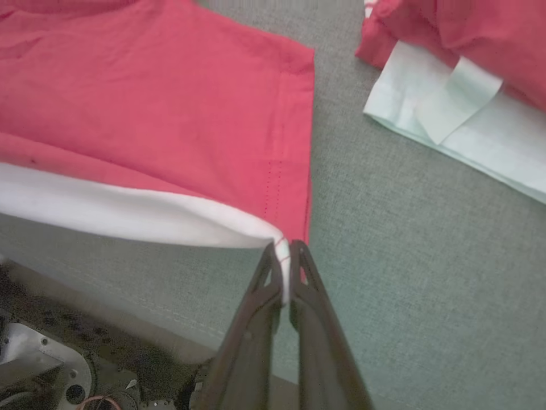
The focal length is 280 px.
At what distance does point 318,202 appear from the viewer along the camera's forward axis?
177 millimetres

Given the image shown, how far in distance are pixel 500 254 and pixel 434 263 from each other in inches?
1.62

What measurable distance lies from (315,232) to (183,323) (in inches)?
4.28

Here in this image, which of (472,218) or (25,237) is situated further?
(25,237)

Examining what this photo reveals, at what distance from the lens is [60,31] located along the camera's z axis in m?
0.195

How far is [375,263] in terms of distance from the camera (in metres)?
0.171

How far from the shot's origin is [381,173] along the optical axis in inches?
6.90

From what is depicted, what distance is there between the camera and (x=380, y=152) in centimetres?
17.7

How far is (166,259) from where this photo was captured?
0.187 metres

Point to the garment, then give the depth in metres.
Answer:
(118,103), 0.185 metres

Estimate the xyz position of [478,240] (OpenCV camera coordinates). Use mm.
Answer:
(127, 21, 166)

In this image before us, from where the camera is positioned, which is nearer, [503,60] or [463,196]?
[503,60]

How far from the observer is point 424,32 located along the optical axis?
15.7cm

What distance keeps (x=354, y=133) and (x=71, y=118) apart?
0.180 metres

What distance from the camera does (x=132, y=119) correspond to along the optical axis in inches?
7.20

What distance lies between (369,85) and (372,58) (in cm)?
1.5

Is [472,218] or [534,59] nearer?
[534,59]

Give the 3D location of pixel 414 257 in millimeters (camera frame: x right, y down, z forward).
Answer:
(88, 32, 169)
